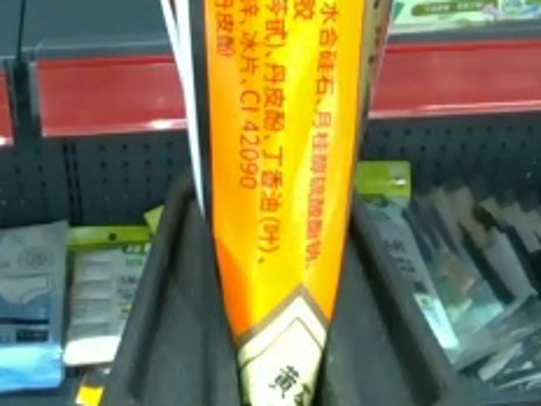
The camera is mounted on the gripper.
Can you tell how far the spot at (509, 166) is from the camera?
roughly 0.957 m

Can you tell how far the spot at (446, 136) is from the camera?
roughly 0.913 m

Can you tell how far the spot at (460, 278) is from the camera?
roughly 0.801 m

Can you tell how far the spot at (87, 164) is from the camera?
roughly 0.863 m

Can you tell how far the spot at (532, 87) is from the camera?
roughly 0.460 m

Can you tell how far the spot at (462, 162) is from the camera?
roughly 0.938 m

